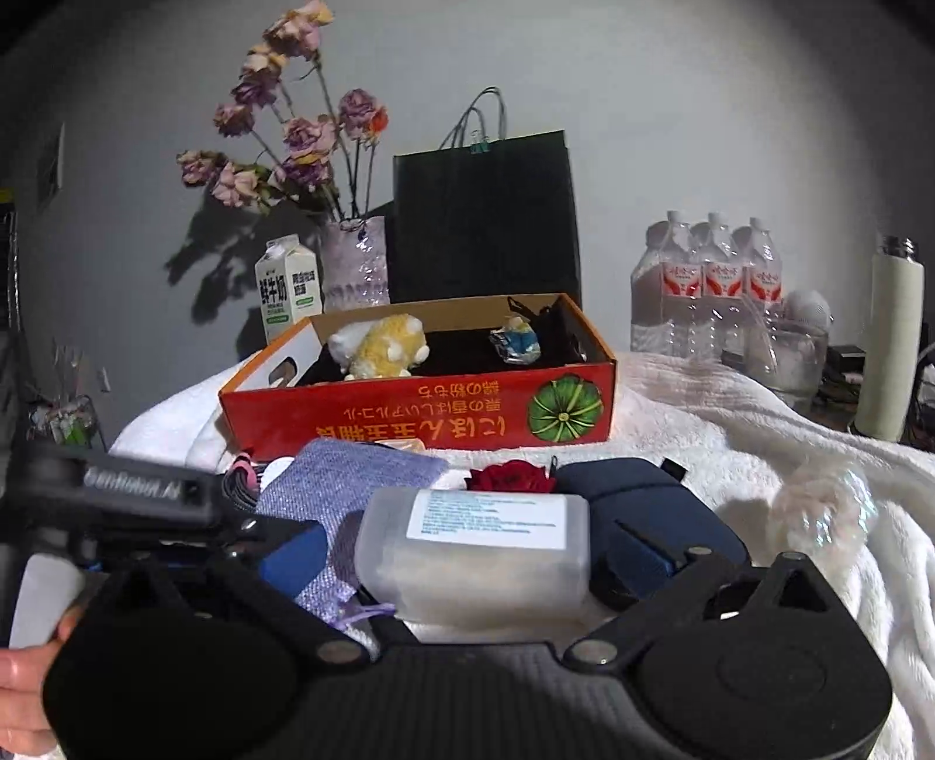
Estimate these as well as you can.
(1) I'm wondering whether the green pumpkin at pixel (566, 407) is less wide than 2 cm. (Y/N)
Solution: N
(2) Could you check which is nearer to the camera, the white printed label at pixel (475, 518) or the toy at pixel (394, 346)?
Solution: the white printed label
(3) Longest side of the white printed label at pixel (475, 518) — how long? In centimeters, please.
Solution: 5.7 cm
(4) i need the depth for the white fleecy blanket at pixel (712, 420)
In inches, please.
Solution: 11.8 in
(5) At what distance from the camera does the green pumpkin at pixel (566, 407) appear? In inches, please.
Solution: 12.5 in
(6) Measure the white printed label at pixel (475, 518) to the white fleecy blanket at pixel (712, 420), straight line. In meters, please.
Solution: 0.239 m
